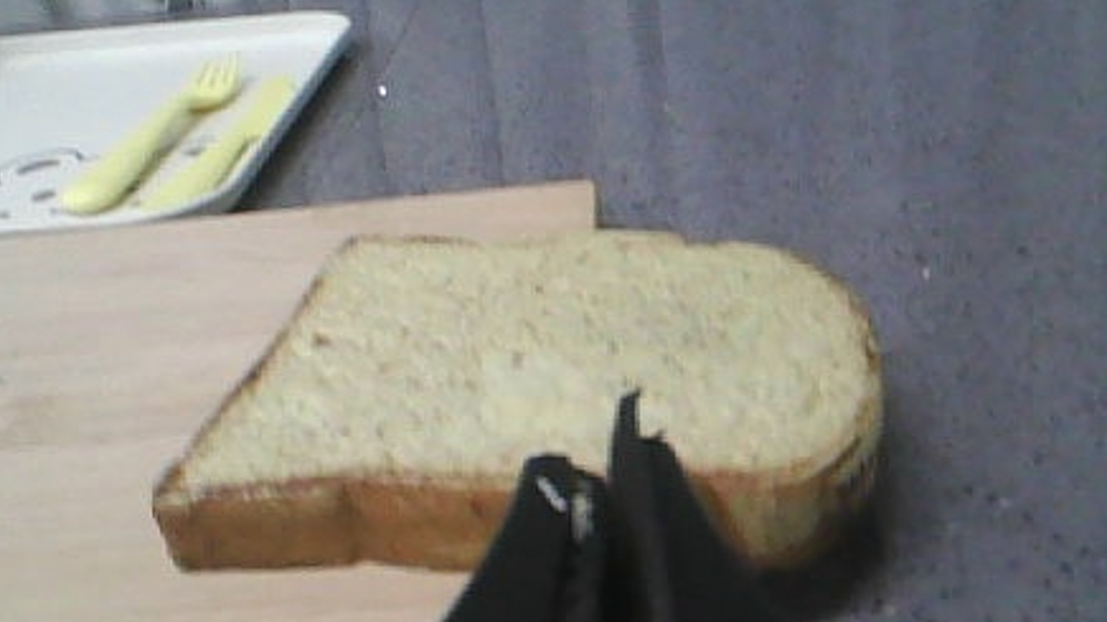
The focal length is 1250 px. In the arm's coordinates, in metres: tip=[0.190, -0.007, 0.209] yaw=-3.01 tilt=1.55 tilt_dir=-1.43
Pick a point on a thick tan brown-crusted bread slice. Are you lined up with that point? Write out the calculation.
Thick tan brown-crusted bread slice: at (437, 361)
Going straight down, the gripper lands: below the picture
Gap right in the picture ≈ -0.045 m
Gap up in the picture ≈ 0.151 m
Picture right, in the arm's axes = (cos(yaw), sin(yaw)) = (cos(-3.01), sin(-3.01)) = (-0.991, -0.131)
Picture up, in the arm's axes = (-sin(yaw), cos(yaw)) = (0.131, -0.991)
Move = gap right × picture right + gap up × picture up = -0.045 × (-0.991, -0.131) + 0.151 × (0.131, -0.991) = (0.064, -0.144) m
Target = tip + move = (0.190, -0.007) + (0.064, -0.144) = (0.254, -0.151) m
Distance to move = √(0.064² + (-0.144)²) = 0.158 m
Lined up (within 0.02 m)? 0.158 ≥ 0.02, so no
